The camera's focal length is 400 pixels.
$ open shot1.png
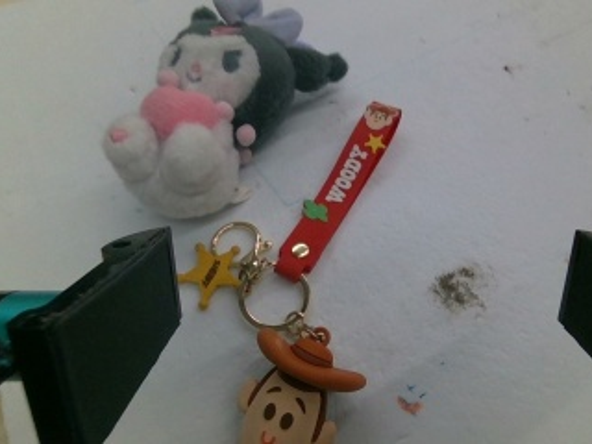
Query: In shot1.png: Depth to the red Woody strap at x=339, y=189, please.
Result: Estimated at 195 millimeters.
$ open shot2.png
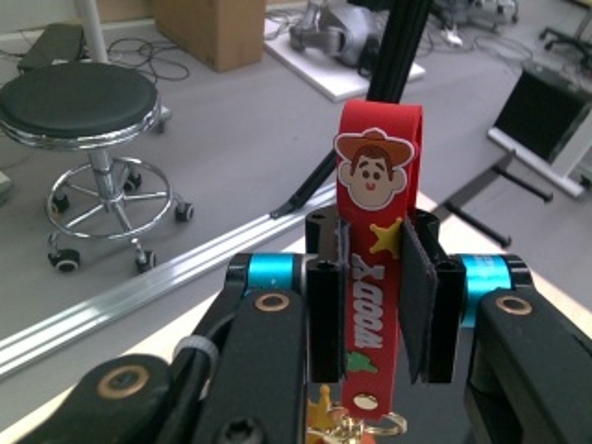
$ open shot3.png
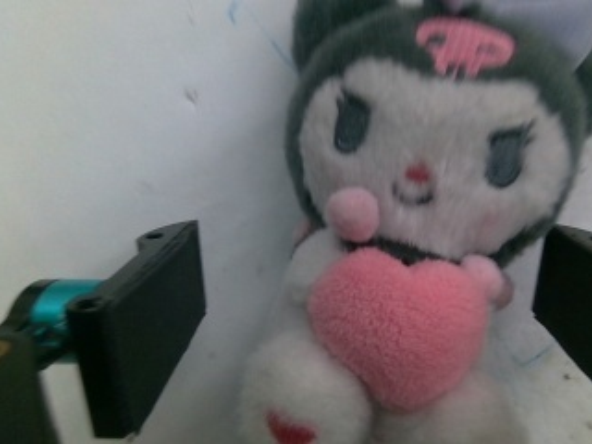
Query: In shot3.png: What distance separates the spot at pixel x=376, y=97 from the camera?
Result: I'd estimate 74 millimeters.
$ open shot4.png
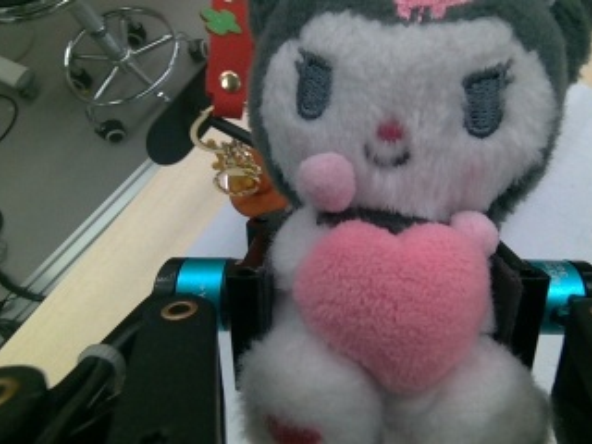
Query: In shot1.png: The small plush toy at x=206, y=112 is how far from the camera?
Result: I'd say 168 millimeters.
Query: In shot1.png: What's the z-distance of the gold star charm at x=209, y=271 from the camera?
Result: Maybe 181 millimeters.
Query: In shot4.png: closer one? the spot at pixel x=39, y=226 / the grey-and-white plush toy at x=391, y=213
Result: Pretty sure it's the grey-and-white plush toy at x=391, y=213.
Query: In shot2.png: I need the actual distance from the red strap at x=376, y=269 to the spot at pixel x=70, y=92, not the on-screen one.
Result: It comes to 980 millimeters.
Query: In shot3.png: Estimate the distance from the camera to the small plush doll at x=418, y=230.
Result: Looks like 73 millimeters.
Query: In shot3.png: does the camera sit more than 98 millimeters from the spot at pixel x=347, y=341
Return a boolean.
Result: false
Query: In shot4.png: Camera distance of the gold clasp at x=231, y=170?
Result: It's about 197 millimeters away.
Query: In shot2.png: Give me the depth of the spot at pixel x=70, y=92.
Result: 899 millimeters or so.
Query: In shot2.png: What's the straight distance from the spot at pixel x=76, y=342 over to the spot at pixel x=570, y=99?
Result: About 2036 millimeters, straight-line.
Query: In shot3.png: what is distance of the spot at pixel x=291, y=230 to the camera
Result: Approximately 121 millimeters.
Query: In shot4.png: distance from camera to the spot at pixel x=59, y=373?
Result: Roughly 346 millimeters.
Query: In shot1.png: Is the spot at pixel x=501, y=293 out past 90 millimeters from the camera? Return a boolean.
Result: true
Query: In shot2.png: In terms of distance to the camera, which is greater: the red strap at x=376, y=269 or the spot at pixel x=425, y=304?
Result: The red strap at x=376, y=269 is more distant.
